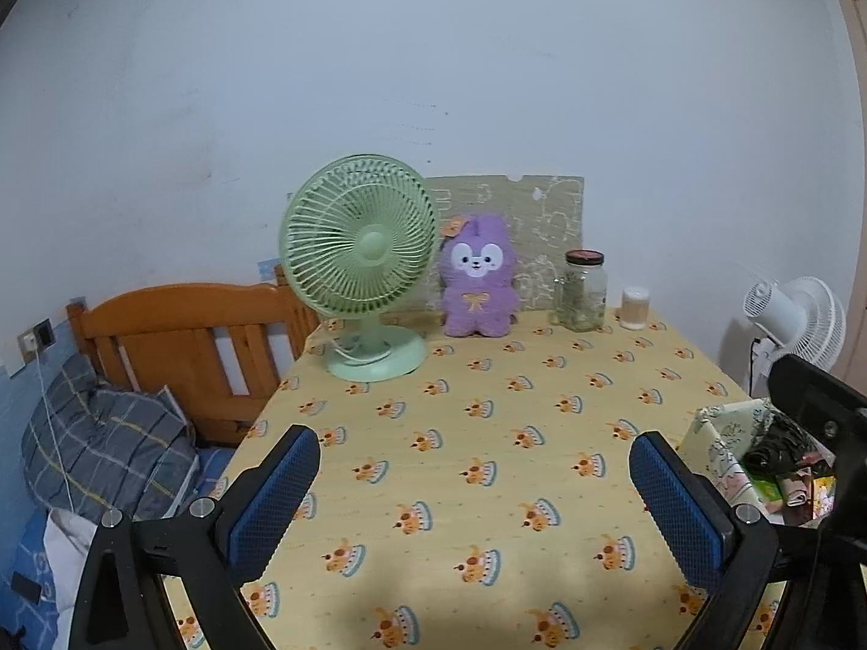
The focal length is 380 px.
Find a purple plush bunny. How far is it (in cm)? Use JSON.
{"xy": [480, 298], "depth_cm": 64.4}
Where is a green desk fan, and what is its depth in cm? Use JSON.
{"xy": [358, 238], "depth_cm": 42.0}
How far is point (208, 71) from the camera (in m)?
0.515
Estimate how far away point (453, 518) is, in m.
0.311
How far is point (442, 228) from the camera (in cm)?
68.5
